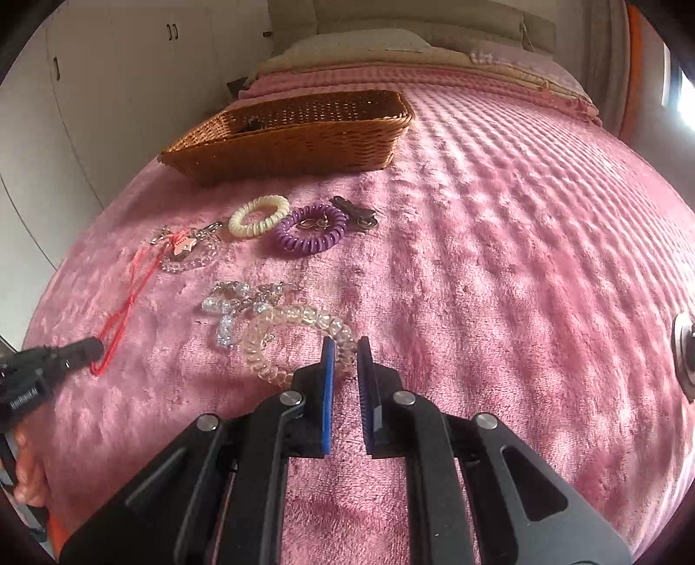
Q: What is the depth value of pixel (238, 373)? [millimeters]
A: Pixel (238, 373) sits about 132 millimeters away.
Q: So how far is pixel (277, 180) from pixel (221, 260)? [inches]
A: Best guess: 4.6 inches.
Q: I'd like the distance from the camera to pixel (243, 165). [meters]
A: It's roughly 0.249 meters from the lens.
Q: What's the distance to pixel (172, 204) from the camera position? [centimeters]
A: It's roughly 26.8 centimeters from the lens.
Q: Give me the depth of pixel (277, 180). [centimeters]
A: I'd say 26.3 centimeters.
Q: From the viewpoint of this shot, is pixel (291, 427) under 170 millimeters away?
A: Yes.
